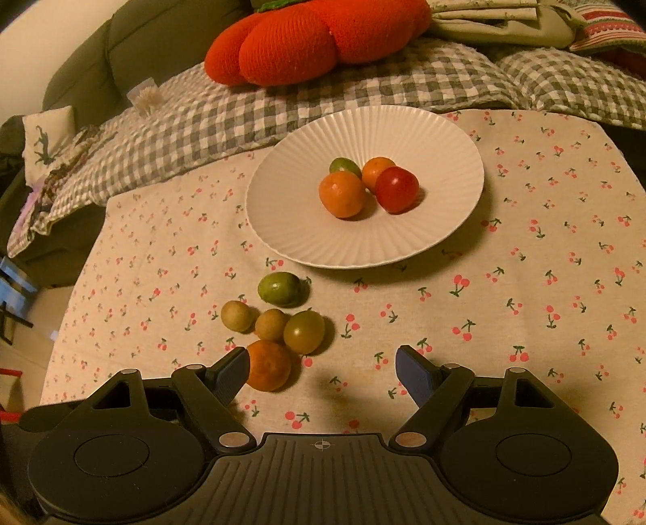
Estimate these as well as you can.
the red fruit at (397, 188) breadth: 37 millimetres.
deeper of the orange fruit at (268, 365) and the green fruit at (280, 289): The green fruit.
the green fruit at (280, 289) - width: 35 millimetres.
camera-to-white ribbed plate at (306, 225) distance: 259 millimetres.
